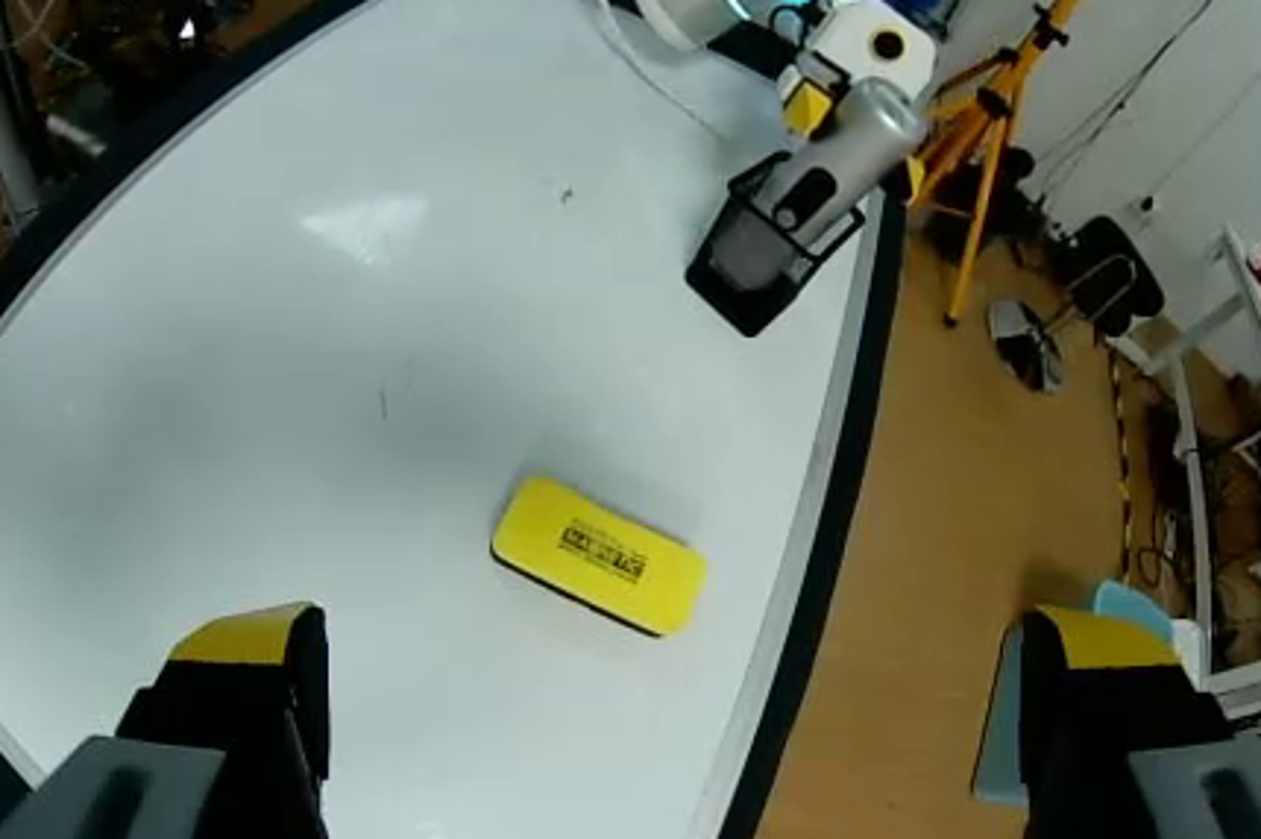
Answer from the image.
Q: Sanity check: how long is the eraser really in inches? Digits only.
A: 4.4
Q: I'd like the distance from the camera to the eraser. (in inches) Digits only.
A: 12.0
